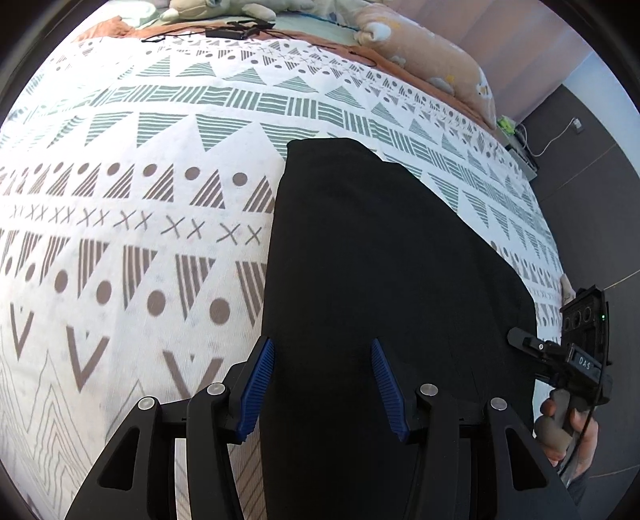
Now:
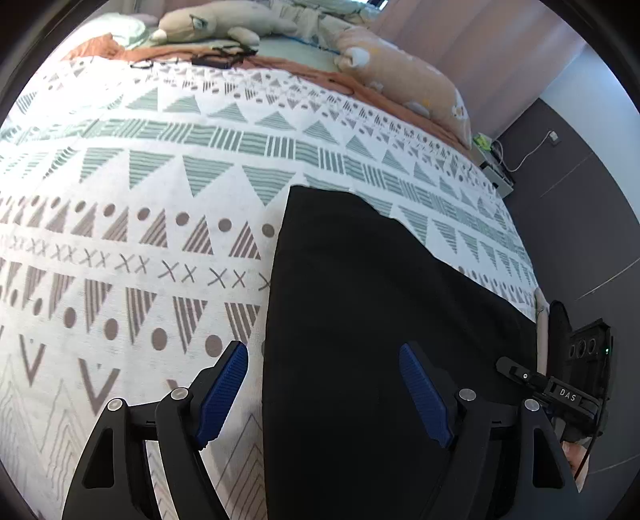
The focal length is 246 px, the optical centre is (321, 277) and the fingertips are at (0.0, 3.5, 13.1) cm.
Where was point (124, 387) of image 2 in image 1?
[112, 359]
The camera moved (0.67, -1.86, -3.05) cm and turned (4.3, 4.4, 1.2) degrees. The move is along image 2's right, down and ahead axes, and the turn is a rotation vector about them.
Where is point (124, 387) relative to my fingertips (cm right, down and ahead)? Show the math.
In image 1: (112, 359)
Lens distortion: significant, but it mostly cancels in the depth
With the camera's turn undone = (112, 359) rotated by (-4.3, -4.4, -1.2) degrees = (72, 392)
Parallax in x = 72 - 124 = -52 px
Pixels from centre = 72 - 321 = -249 px
Depth = (focal length * move right - pixels from centre * move ahead) / parallax = (246 * 0.67 - (-249) * (-3.05)) / (-52) = (164.82 - 759.45) / (-52) = -594.63 / (-52) = 11.4 cm
Right of the camera: about -13.4 cm
Down from the camera: about 7.5 cm
Offset = (right, down, depth) - fingertips = (-13.4, 7.5, 11.4) - (0.0, 3.5, 13.1) = (-13.4, 4.0, -1.7) cm
Between the fingers? no
